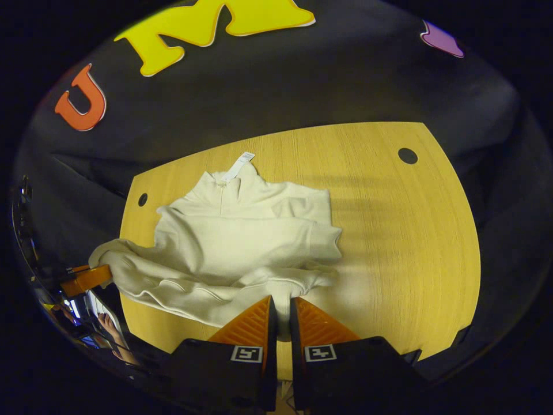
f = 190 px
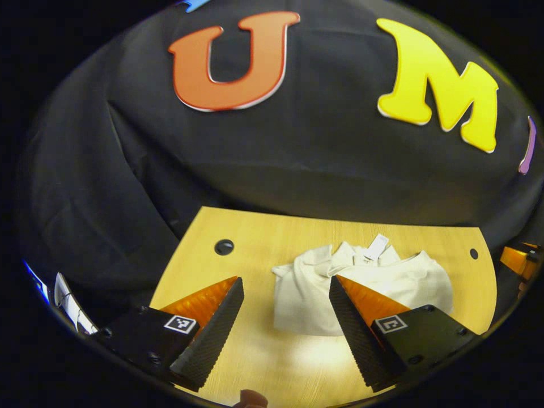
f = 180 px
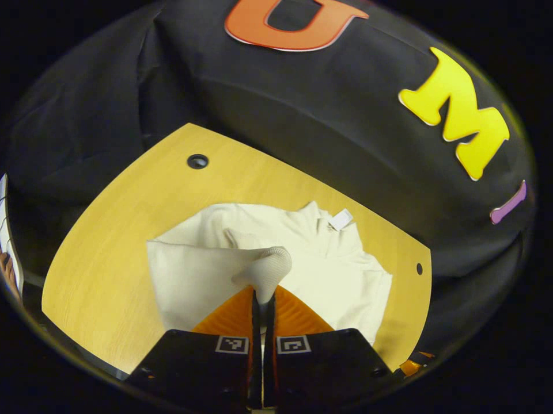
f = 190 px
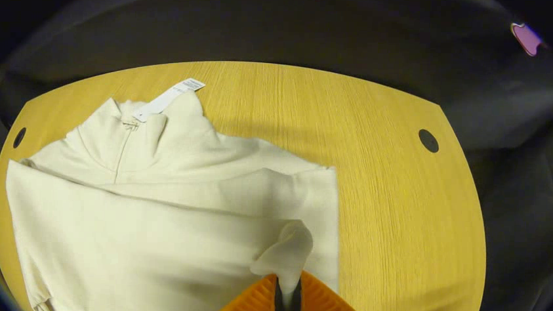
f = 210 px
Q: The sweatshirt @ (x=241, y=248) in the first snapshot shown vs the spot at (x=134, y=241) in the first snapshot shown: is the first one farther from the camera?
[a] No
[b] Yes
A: a
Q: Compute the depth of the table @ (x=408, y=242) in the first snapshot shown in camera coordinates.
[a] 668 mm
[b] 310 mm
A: b
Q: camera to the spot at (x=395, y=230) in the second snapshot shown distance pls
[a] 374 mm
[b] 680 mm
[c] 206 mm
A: a
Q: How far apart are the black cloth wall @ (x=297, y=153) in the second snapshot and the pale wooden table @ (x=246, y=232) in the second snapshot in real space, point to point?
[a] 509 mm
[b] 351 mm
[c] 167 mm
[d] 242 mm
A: d
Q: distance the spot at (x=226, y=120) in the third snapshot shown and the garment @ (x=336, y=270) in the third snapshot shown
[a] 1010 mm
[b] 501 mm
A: b
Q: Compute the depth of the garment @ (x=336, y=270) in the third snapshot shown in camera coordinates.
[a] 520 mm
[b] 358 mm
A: b
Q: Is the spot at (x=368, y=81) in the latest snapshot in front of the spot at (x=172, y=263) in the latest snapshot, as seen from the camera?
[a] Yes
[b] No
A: b
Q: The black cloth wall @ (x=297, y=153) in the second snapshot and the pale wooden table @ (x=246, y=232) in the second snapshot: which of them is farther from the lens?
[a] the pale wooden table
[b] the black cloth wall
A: a
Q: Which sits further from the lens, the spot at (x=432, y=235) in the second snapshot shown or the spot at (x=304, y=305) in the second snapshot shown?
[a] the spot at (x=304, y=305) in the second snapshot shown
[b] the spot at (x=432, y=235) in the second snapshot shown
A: b
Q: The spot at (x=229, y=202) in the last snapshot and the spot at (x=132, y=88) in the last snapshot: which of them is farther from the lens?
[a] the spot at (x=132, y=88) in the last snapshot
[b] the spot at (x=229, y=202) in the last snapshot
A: a
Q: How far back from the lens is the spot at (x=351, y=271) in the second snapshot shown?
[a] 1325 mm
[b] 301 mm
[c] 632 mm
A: b
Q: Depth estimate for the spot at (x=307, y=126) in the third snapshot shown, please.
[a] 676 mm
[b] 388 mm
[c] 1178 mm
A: b
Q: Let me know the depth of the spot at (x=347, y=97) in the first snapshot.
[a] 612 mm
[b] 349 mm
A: b
